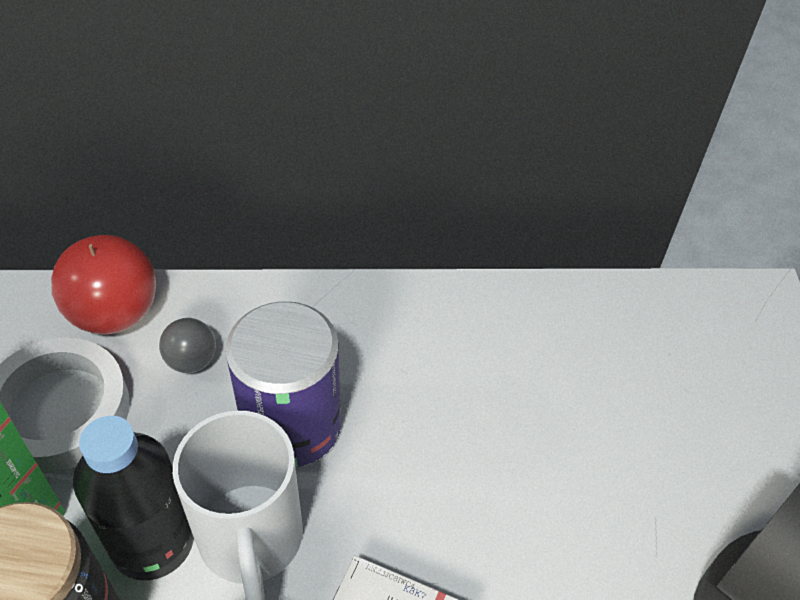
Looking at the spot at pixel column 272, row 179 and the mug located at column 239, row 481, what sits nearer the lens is the mug located at column 239, row 481.
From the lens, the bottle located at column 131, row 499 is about 21.0 inches away.
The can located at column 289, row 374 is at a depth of 23.1 inches.
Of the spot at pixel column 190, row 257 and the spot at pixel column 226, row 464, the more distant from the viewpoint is the spot at pixel column 190, row 257.
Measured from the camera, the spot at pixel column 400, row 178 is 41.6 inches away.
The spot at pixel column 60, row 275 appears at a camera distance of 27.2 inches.
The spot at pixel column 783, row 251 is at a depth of 76.9 inches.
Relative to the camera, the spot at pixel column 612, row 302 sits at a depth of 30.4 inches.
